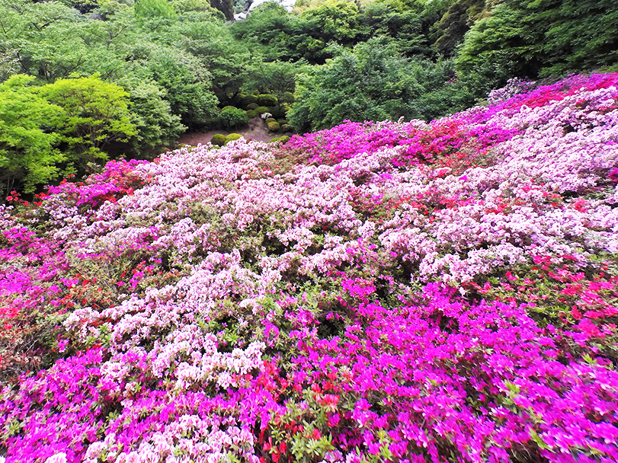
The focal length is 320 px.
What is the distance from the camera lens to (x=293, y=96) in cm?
1664

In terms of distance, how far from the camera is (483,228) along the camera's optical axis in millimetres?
4551

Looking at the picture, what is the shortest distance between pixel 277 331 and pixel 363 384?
101 centimetres

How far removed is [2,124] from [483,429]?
29.6 feet

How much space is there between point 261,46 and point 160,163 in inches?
674

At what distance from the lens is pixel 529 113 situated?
8.00 meters

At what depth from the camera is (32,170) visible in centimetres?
658

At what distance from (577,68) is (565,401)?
11.5 m

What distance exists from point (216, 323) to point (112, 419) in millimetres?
1372

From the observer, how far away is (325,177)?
285 inches

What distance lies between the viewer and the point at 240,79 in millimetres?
17317

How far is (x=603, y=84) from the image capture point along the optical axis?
26.5 feet

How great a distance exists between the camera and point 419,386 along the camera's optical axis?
2.97 metres

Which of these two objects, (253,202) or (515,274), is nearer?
(515,274)

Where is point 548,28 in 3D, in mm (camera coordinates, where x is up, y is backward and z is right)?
(6263, -11048, 7008)

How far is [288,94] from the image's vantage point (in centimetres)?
1704

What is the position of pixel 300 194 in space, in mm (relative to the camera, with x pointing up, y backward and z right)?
(717, -6072, -263)

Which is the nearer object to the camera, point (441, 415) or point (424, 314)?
point (441, 415)

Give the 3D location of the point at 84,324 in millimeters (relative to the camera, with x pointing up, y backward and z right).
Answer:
(-1082, -3271, -2618)

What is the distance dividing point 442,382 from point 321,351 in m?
1.07

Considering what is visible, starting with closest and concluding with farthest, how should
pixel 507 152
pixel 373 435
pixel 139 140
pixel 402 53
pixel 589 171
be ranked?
pixel 373 435 → pixel 589 171 → pixel 507 152 → pixel 139 140 → pixel 402 53

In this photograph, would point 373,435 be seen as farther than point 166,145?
No

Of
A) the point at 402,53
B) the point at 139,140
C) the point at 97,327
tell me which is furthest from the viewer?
the point at 402,53
